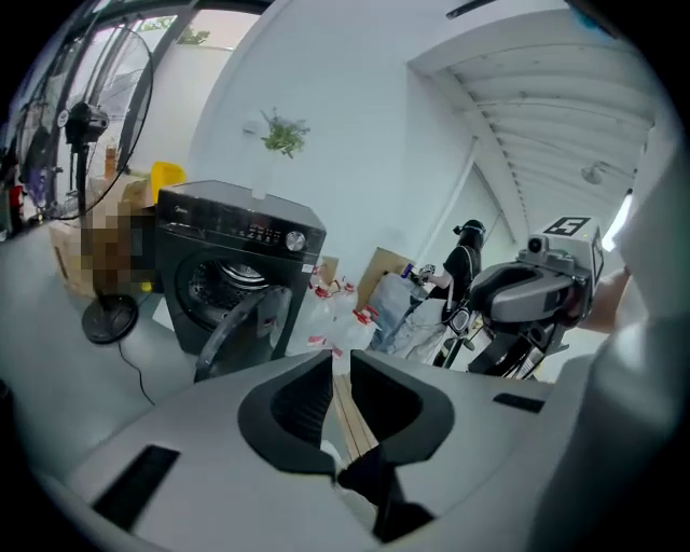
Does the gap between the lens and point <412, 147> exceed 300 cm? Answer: No
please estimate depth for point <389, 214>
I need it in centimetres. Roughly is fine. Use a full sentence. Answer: The range from the camera to point <389, 214> is 144 cm.
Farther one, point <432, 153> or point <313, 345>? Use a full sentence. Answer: Of point <432, 153> and point <313, 345>, the more remote from the camera is point <432, 153>.
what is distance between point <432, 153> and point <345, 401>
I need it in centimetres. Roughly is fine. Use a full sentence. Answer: The estimated distance from point <345, 401> to point <432, 153> is 222 cm.
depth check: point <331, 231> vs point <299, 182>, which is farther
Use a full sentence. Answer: Looking at point <331, 231> and point <299, 182>, the one further back is point <331, 231>.
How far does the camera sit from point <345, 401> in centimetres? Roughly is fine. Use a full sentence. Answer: The distance from the camera to point <345, 401> comes out to 86 cm.
